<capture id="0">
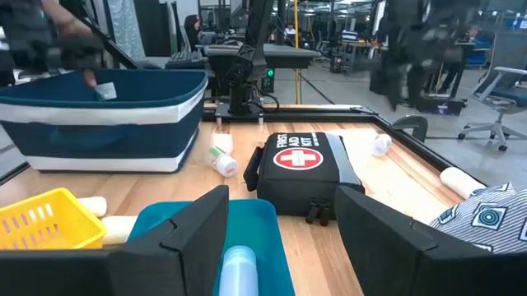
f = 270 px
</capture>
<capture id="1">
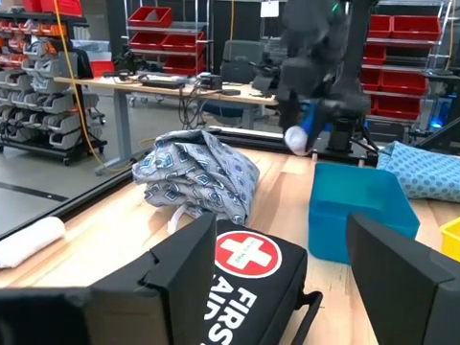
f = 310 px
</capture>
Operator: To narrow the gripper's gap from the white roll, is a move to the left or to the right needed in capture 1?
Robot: Left
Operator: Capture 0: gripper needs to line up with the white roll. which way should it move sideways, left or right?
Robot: Right
